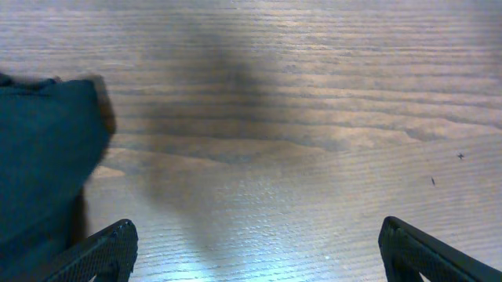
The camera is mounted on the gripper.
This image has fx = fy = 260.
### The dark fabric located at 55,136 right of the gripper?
no

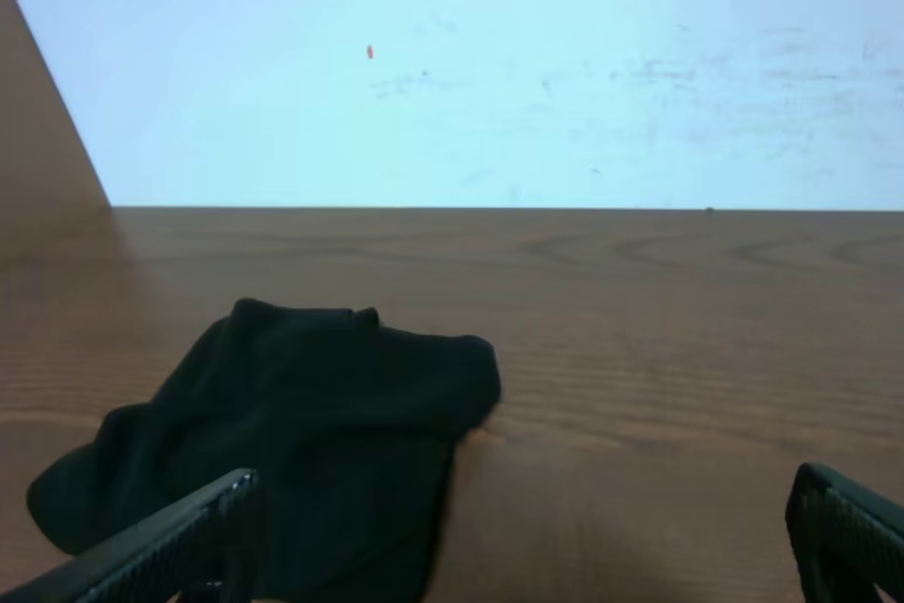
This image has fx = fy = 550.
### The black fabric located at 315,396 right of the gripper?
no

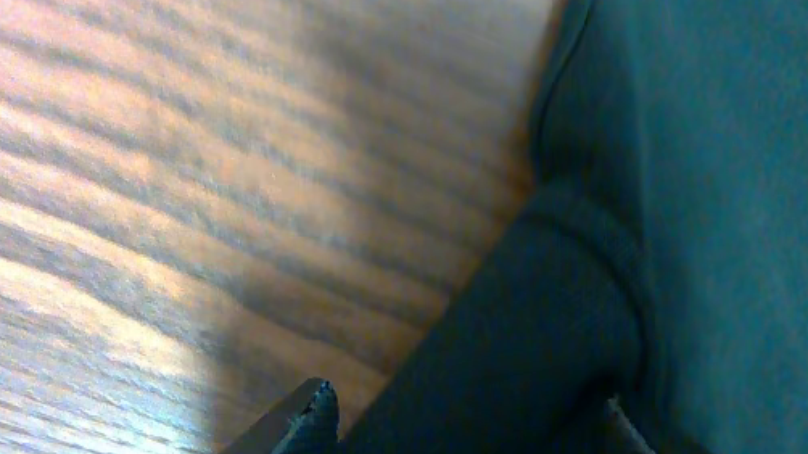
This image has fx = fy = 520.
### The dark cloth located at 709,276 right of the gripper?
yes

